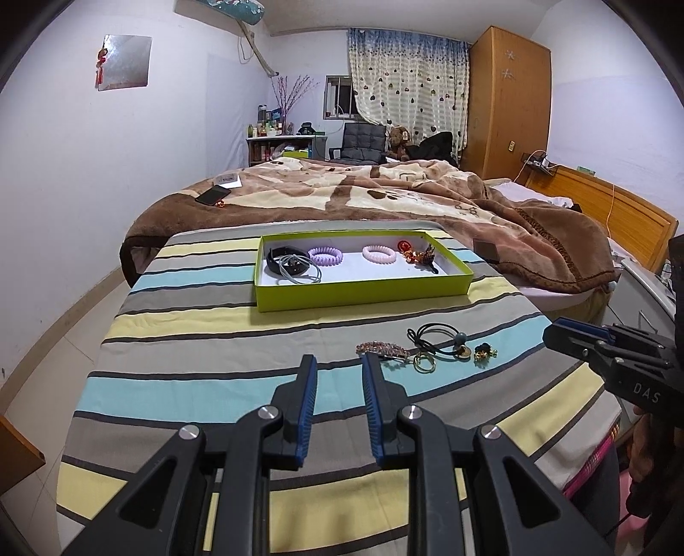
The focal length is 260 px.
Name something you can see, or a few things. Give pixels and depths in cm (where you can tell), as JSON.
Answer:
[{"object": "small gold charm", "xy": [483, 352], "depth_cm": 23.6}, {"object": "black tie", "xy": [435, 337]}, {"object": "striped worktop", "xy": [179, 355], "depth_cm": 22.0}, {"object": "green box", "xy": [364, 294], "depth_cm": 29.8}, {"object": "gold ring", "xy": [423, 364]}, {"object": "hair clip", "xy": [380, 349]}]

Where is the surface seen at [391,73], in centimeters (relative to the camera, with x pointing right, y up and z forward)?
(55.0, 225.8, 195.3)

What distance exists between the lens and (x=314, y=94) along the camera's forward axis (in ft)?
7.415

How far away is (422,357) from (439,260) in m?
0.212

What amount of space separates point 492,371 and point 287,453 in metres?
0.235

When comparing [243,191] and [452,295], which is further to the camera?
[243,191]

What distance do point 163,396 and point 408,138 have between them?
2726 mm

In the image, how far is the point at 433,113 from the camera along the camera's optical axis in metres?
2.110

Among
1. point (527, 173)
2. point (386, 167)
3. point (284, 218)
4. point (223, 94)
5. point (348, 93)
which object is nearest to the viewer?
point (284, 218)

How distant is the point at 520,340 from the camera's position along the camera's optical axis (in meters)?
0.259

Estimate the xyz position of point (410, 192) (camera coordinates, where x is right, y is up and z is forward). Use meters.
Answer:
(0.331, 0.468, 1.118)

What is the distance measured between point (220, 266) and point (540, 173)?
2149 millimetres

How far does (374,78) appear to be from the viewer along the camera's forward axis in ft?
6.650

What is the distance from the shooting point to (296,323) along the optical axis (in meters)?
0.273

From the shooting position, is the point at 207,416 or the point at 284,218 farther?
the point at 284,218

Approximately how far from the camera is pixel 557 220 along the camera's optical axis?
27.43 inches

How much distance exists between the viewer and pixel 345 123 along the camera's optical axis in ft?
7.675

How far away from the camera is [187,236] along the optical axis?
45.8 cm
